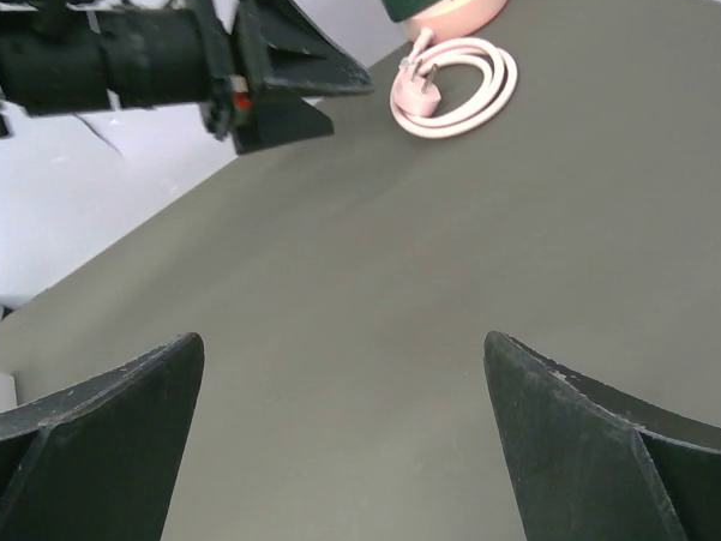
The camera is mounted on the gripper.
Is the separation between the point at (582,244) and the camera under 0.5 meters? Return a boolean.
True
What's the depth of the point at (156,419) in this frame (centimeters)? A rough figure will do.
In camera coordinates, the point at (156,419) has a depth of 11 centimeters.
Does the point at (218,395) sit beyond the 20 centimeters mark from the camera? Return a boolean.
True
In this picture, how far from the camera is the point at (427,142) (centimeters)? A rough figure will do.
The z-distance from the camera to the point at (427,142) is 37 centimeters.
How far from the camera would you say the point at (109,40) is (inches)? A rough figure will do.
From the viewpoint of this photo, the point at (109,40) is 10 inches away.
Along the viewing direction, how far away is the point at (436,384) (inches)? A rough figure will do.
The camera sees the point at (436,384) at a depth of 10 inches.
